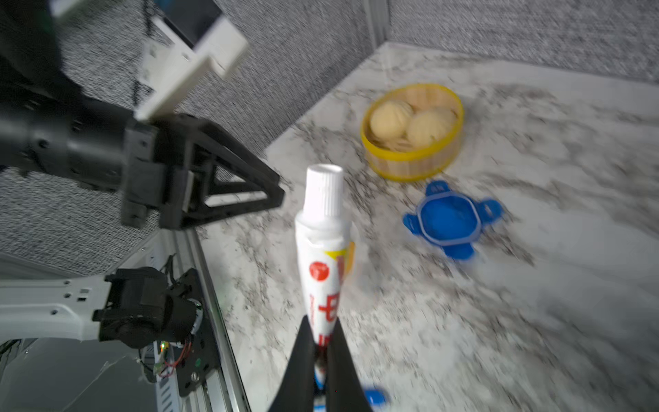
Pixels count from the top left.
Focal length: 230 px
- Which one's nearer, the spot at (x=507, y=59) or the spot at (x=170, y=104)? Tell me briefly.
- The closer one is the spot at (x=170, y=104).
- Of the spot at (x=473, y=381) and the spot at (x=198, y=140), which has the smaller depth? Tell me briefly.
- the spot at (x=198, y=140)
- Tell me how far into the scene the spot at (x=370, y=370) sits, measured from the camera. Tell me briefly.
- Estimated at 28.2 centimetres.
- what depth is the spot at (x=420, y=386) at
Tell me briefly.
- It's roughly 25.7 centimetres from the lens.
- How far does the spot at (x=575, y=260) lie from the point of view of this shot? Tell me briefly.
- 26.3 centimetres from the camera.
